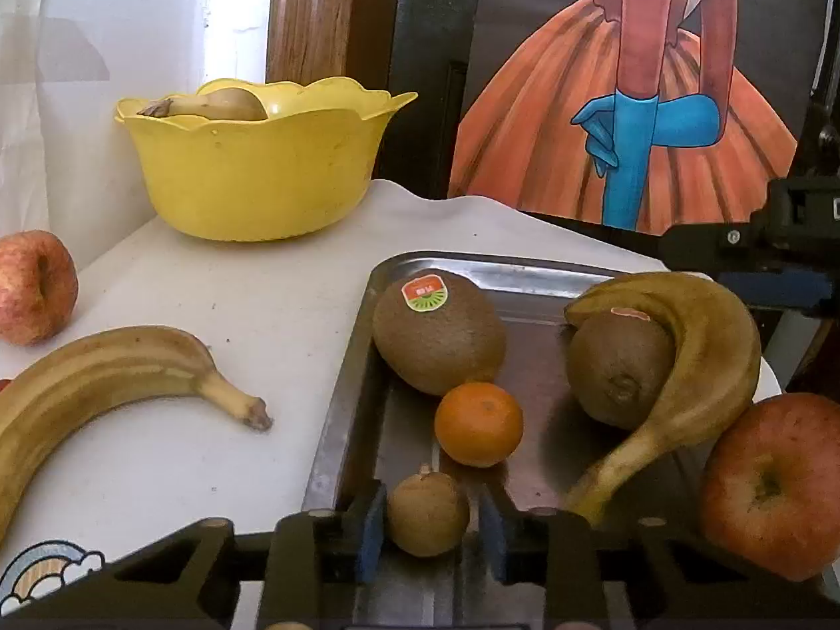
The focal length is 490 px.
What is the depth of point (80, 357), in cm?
16.4
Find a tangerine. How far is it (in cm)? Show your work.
Position in the image: (478, 423)
Edges: (434, 425), (523, 425)
Apparent size = 523 − 434 = 89 px
Actual size ≈ 3.4 cm
Distance = focal length × actual size / apparent size = 490 × 3.4 / 89 = 18.7 cm
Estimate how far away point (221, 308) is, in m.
0.26
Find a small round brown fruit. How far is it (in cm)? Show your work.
Position in the image: (428, 513)
Edges: (404, 479), (450, 552)
Apparent size = √((450 − 404)² + (552 − 479)²) = 86 px
Actual size ≈ 2.7 cm
Distance = focal length × actual size / apparent size = 490 × 2.7 / 86 = 15.4 cm
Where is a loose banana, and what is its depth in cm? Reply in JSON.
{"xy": [64, 403], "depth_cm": 15.5}
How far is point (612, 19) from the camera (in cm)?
51.7
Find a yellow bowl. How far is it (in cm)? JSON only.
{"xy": [257, 177], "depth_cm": 26.3}
